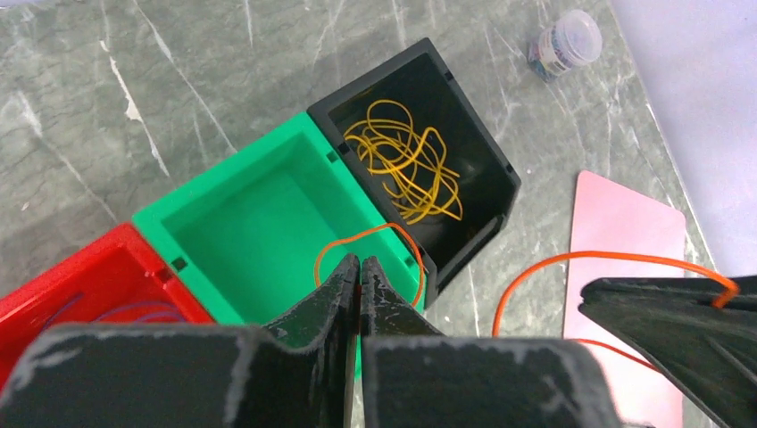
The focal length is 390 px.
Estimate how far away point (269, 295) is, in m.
0.30
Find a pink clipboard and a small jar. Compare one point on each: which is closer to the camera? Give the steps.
Pink clipboard: at (624, 223), depth ≈ 48.2 cm
Small jar: at (566, 46), depth ≈ 41.0 cm
Depths: 41.0 < 48.2
Answer: small jar
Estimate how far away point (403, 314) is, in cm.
8.7
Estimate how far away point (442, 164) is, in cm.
36.1
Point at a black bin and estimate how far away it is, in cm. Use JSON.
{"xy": [413, 79], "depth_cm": 32.1}
